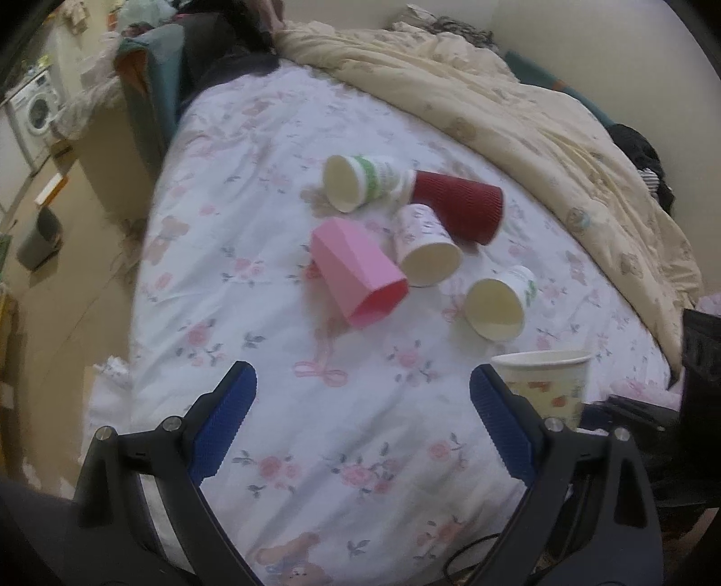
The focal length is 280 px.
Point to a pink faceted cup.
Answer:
(356,275)

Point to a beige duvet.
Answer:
[518,112]

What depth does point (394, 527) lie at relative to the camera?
6.49 inches

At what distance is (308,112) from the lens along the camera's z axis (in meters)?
0.433

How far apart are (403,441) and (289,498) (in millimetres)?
110

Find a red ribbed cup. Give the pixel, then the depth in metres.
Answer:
[460,207], 0.309 metres

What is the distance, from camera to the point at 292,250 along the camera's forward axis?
0.294 meters

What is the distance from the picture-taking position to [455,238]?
1.162 feet

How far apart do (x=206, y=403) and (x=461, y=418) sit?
23.2 cm

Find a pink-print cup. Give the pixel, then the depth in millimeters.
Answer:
(426, 245), 256 millimeters

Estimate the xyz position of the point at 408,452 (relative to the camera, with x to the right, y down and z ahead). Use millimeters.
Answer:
(41, 142, 210)

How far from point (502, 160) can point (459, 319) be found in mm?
360

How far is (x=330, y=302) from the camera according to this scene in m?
0.271

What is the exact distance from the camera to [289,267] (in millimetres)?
282

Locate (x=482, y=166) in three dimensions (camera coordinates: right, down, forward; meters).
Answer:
(0.228, -0.233, 0.454)

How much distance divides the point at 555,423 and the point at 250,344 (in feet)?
0.745

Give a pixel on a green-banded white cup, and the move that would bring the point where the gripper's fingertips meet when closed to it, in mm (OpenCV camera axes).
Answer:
(361, 180), offset (-1, -158, 166)

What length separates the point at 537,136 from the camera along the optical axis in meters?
0.490

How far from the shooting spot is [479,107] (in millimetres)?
464

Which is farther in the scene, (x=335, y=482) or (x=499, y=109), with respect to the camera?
(x=499, y=109)

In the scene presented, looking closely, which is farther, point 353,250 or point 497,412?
point 353,250

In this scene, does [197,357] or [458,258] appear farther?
[458,258]
